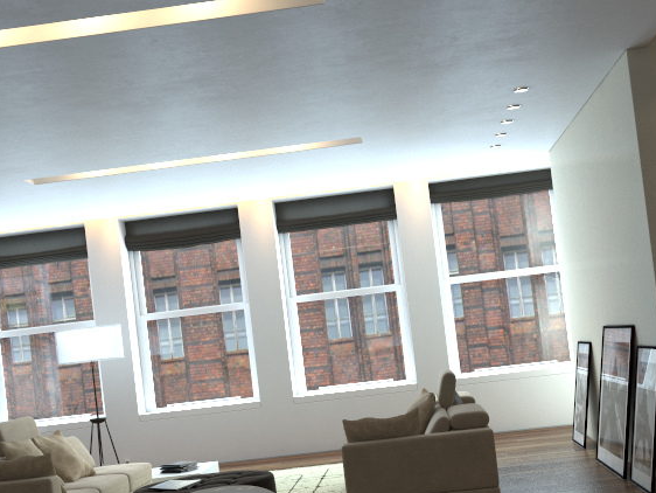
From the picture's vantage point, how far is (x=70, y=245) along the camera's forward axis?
12.6 meters

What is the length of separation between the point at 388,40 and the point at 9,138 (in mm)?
3027

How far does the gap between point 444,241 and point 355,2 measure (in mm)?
7149

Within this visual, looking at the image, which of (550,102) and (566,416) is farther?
(566,416)

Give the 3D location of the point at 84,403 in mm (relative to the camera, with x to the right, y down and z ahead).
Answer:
(-2950, 1906, 12533)

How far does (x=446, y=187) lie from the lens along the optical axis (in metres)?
12.3

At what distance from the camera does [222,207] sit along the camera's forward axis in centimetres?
1235

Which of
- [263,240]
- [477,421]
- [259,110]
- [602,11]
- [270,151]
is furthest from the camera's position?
[263,240]

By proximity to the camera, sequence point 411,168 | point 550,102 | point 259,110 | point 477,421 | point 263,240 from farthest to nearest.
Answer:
point 263,240
point 411,168
point 550,102
point 259,110
point 477,421

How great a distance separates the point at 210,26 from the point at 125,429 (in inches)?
298

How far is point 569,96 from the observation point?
831 centimetres

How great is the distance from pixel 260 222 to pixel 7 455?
510 cm

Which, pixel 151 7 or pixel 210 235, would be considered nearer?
pixel 151 7

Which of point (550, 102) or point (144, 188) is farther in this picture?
point (144, 188)

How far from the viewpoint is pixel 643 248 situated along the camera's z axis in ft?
23.3

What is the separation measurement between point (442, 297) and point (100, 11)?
25.5ft

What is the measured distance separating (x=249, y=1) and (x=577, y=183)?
4.92 metres

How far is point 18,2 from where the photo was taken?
4885 mm

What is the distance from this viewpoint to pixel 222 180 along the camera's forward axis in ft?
34.3

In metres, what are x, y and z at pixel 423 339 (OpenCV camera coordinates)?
(1.10, 1.08, 11.92)

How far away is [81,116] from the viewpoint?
7.15 metres

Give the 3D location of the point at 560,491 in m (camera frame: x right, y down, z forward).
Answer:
(1.69, 1.78, 7.40)

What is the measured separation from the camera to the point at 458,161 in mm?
10964
